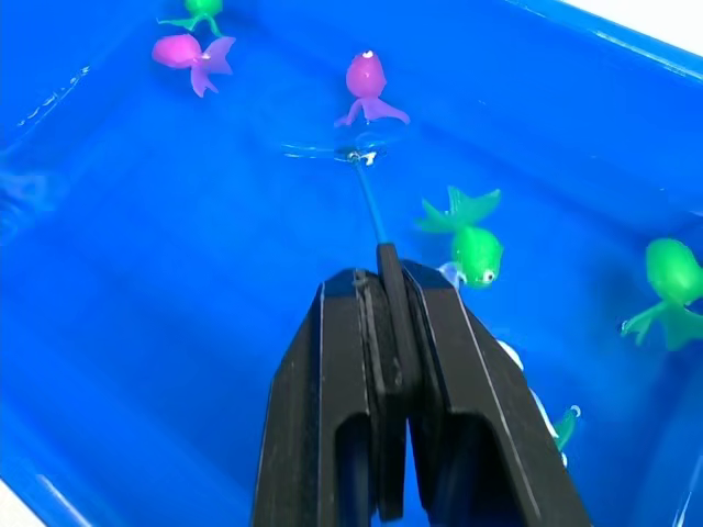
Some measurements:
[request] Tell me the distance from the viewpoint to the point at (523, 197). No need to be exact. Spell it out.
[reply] one hundred eighty-five millimetres
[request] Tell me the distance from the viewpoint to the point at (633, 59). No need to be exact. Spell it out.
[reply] one hundred forty-four millimetres
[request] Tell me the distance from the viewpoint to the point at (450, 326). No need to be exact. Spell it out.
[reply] sixty-seven millimetres
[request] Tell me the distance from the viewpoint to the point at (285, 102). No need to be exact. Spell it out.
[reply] two hundred seven millimetres
